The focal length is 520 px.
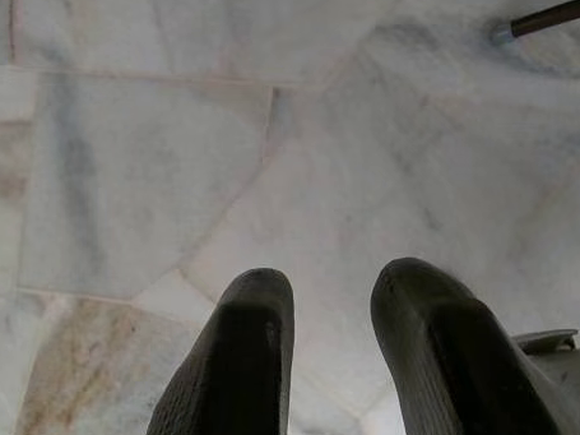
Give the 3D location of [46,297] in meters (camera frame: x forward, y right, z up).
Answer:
(0.769, -0.363, -0.120)

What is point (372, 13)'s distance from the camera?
723 millimetres

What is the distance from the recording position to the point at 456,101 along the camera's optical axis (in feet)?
2.28

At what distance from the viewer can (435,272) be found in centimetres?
9.0

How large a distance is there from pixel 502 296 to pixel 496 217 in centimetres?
10.3

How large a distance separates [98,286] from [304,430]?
0.36 meters

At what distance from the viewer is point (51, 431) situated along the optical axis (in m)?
0.75

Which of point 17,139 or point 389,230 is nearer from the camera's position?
point 389,230

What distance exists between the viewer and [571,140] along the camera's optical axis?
667 mm

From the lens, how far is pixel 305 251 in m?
0.71

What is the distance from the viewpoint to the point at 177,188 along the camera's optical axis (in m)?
0.75

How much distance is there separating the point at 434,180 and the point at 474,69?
0.515 feet

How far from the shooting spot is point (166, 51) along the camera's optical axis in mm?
771

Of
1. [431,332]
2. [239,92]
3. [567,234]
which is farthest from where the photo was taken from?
[239,92]

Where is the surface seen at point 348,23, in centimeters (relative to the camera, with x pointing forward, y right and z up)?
(72.7, 8.1, 26.6)

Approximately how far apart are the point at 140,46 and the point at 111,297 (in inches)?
14.63

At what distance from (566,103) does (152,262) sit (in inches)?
23.66

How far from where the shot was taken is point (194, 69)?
76.1cm

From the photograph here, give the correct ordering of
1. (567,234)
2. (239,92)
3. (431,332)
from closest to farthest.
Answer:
1. (431,332)
2. (567,234)
3. (239,92)

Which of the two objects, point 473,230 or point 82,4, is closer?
point 473,230

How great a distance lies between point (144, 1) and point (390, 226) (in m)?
0.49

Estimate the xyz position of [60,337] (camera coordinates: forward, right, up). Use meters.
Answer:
(0.760, -0.340, -0.178)
